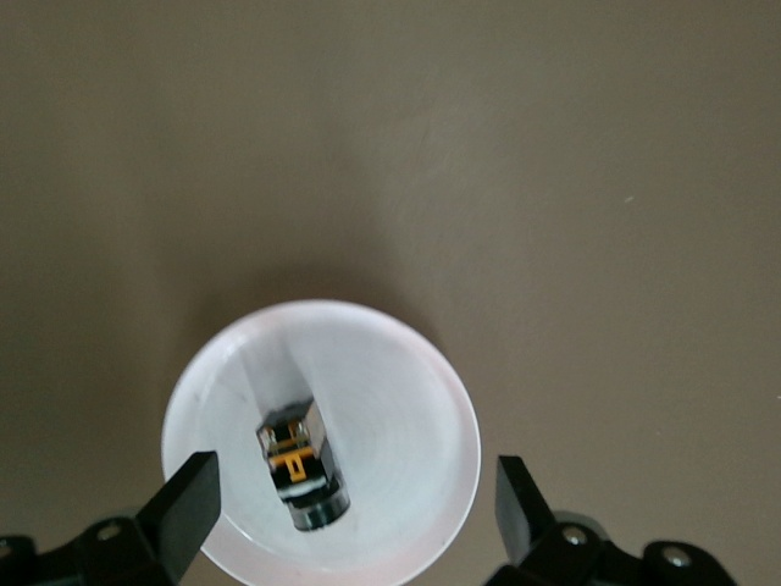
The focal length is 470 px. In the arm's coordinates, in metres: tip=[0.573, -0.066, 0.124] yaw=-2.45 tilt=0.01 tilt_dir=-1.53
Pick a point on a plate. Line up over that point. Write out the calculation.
Plate: at (394, 403)
Spot straight below the gripper: (371, 376)
Offset right in the picture ≈ 0.014 m
Offset up in the picture ≈ -0.018 m
Picture right, in the arm's axes = (cos(yaw), sin(yaw)) = (cos(-2.45), sin(-2.45)) = (-0.770, -0.638)
Picture up, in the arm's axes = (-sin(yaw), cos(yaw)) = (0.638, -0.770)
Move = offset right * picture right + offset up * picture up = 0.014 * (-0.770, -0.638) + (-0.018) * (0.638, -0.770) = (-0.022, 0.005) m
Target = tip + move = (0.573, -0.066) + (-0.022, 0.005) = (0.551, -0.061) m
Distance to move = sqrt((-0.022)^2 + 0.005^2) = 0.023 m
Lined up before the move (within 0.02 m)? 0.023 >= 0.02, so no
